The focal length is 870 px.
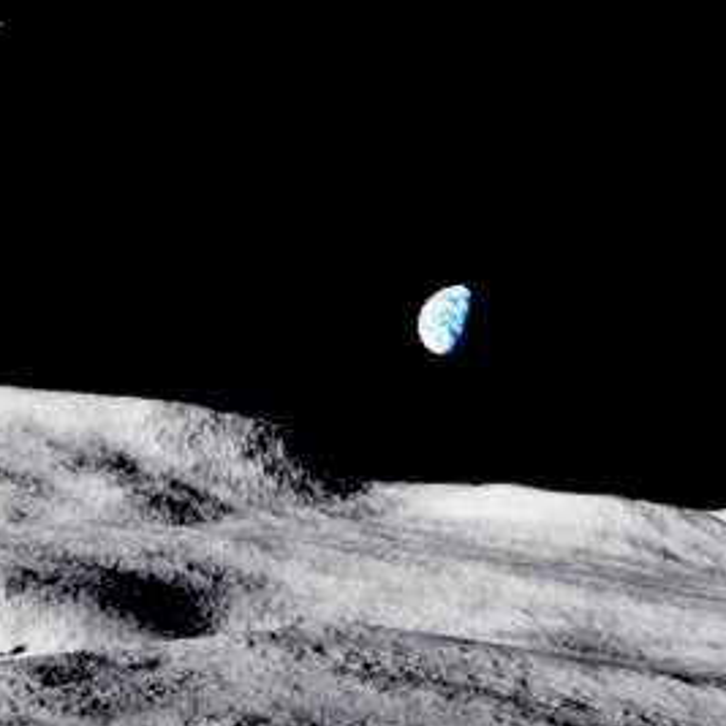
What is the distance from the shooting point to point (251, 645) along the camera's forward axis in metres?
59.2

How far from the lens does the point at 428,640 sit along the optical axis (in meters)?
66.9

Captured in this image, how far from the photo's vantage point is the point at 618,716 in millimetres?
43599

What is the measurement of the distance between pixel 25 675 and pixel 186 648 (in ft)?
39.1

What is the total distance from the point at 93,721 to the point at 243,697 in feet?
26.5

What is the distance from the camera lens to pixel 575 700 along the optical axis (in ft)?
155

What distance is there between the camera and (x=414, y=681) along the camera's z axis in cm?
5036

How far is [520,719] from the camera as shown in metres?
41.8

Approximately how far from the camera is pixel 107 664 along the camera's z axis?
1977 inches

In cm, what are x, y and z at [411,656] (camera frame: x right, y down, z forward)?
(399, 1996, 5863)

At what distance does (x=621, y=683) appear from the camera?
2094 inches

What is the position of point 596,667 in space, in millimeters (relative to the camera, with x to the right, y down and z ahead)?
(16963, 21888, 59324)

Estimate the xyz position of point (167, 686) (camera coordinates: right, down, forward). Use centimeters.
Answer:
(-879, 1612, 4557)

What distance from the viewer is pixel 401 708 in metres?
43.3
